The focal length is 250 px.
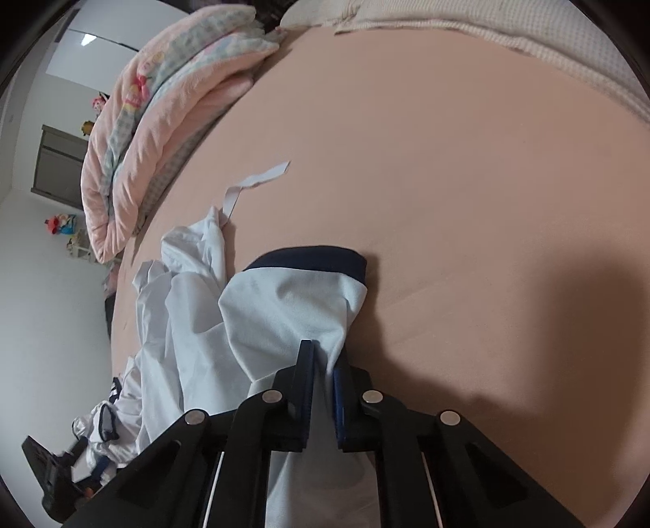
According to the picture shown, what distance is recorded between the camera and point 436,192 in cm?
12.1

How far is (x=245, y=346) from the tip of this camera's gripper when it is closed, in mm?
44

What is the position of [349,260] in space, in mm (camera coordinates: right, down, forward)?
(13, -11, 129)

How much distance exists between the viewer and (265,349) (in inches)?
5.08

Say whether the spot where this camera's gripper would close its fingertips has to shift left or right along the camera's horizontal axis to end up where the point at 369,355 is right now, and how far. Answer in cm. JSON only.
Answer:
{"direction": "right", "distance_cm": 2.1}

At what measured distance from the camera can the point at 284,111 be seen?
0.26 metres

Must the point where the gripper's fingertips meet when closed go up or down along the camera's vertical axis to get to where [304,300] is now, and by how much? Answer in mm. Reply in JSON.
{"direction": "up", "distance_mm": 28}

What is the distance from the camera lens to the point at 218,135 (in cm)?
42.5

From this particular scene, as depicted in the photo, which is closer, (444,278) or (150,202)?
(444,278)

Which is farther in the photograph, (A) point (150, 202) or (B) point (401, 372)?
(A) point (150, 202)

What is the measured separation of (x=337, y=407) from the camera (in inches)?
2.98

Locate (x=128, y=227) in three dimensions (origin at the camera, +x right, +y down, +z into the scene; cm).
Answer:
(-64.4, -18.3, 62.9)

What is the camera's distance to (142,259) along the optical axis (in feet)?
2.04

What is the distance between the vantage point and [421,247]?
12.0cm

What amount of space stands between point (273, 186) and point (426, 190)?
148mm

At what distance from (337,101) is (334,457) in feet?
0.91

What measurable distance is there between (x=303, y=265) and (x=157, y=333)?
0.20 meters

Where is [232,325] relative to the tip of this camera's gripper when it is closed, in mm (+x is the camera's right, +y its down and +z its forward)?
(-53, -13, 5)

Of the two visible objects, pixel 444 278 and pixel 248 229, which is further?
pixel 248 229

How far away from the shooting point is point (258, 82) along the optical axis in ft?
1.30

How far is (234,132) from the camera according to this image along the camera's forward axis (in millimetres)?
363

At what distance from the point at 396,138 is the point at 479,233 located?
0.09 metres

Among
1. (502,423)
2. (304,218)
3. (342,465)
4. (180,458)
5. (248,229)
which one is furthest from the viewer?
(248,229)

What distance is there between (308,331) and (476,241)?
93mm

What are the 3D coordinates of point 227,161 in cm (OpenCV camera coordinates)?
(-14.7, -18.2, 32.9)

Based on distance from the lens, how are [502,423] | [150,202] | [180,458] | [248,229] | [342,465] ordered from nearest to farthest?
[180,458]
[502,423]
[342,465]
[248,229]
[150,202]

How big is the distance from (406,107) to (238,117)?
37.1 centimetres
